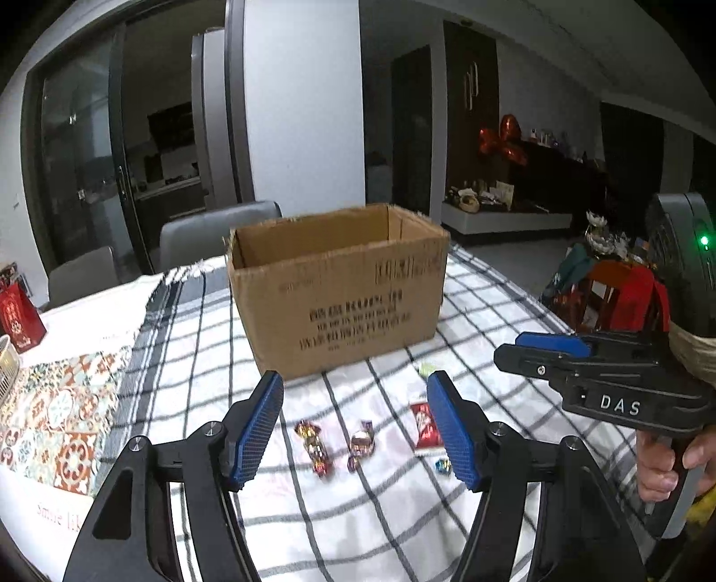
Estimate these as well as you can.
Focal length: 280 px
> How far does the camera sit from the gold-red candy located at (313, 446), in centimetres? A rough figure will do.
The gold-red candy located at (313, 446) sits about 23cm away.
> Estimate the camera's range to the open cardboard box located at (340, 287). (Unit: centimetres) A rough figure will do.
About 26cm from the camera.
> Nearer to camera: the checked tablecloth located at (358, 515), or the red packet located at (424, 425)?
I'd say the checked tablecloth.
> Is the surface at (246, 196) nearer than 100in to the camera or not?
Yes
